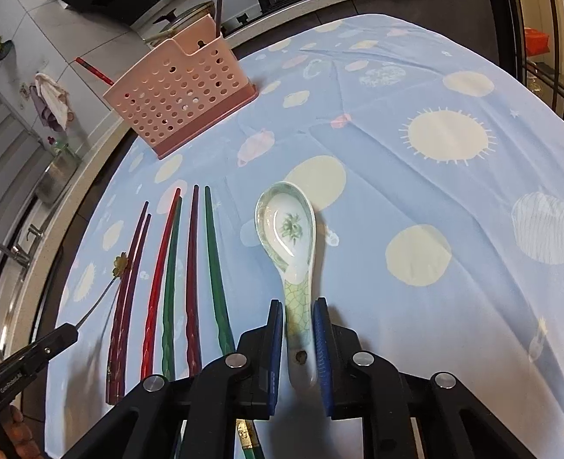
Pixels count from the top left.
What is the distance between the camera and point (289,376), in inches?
4.6in
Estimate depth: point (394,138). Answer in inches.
6.9in
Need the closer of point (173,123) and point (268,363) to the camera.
point (268,363)
